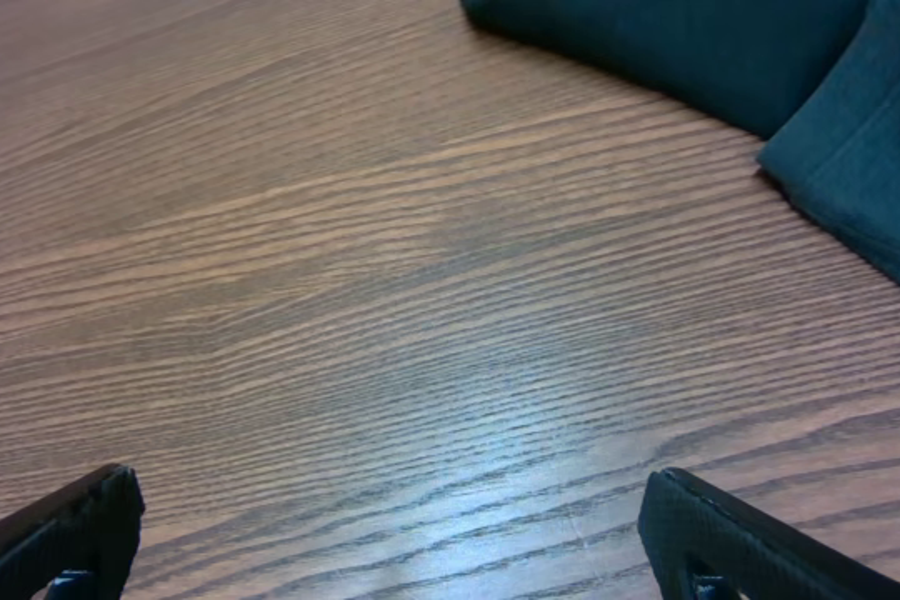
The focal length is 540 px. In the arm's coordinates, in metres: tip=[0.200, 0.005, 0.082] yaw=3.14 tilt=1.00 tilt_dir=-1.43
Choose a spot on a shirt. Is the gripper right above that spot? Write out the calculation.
Shirt: at (869, 164)
Where the gripper would land: (453, 558)
Offset right in the picture: about 0.160 m
Offset up in the picture: about 0.123 m
Picture right, in the arm's axes = (cos(yaw), sin(yaw)) = (cos(3.14), sin(3.14)) = (-1.000, 0.002)
Picture up, in the arm's axes = (-sin(yaw), cos(yaw)) = (-0.002, -1.000)
Move = offset right * picture right + offset up * picture up = 0.160 * (-1.000, 0.002) + 0.123 * (-0.002, -1.000) = (-0.160, -0.123) m
Target = tip + move = (0.200, 0.005) + (-0.160, -0.123) = (0.040, -0.118) m
Distance to move = sqrt((-0.160)^2 + (-0.123)^2) = 0.202 m
Lined up (within 0.02 m)? 0.202 >= 0.02, so no
